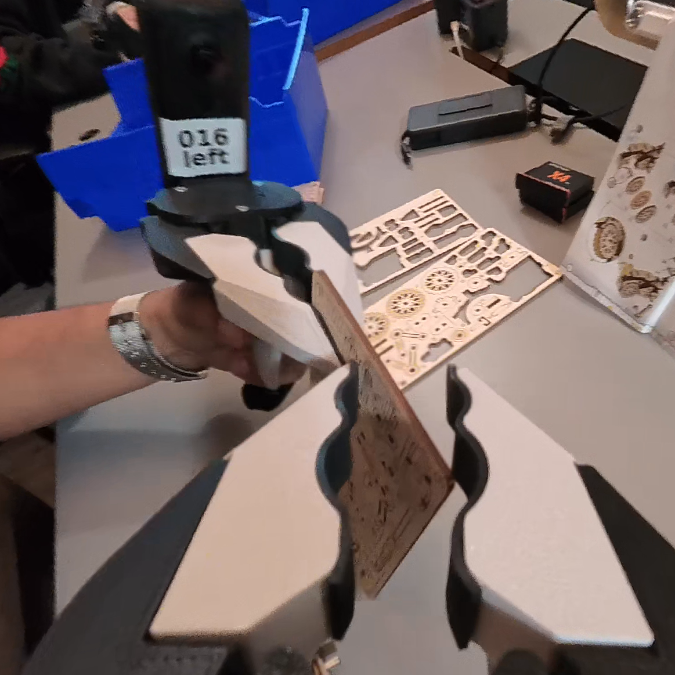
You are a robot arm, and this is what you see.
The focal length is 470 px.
Question: How far back from the lens is the sheet at 390,490, in centimetres? Roughly is fine.
Answer: 15 centimeters

Question: i need the depth for the spot at 73,511
I need it in centimetres. Roughly is fine.
Answer: 37 centimeters

Question: Estimate how far the spot at 557,183 lies from the spot at 205,224 in the physical scene. I need it in centimetres. Roughly is fine.
Answer: 31 centimeters

Question: How far does the camera sit from the small black box at 553,189, in centimetres? Roughly is fine.
Answer: 39 centimeters

Question: camera to the spot at 583,445 distance pls
I need it in centimetres. Roughly is fine.
Answer: 26 centimeters

Question: Please compare the spot at 557,183 and the spot at 222,256 and say which is nearer to the camera.
Answer: the spot at 222,256

Question: How far are the small black box at 553,189 and the sheet at 390,490 from each other, in centimetres? Roughly is fine.
Answer: 34 centimeters

Question: what is distance of the spot at 205,224 to the camera
I need it in centimetres. Roughly is fine.
Answer: 24 centimeters

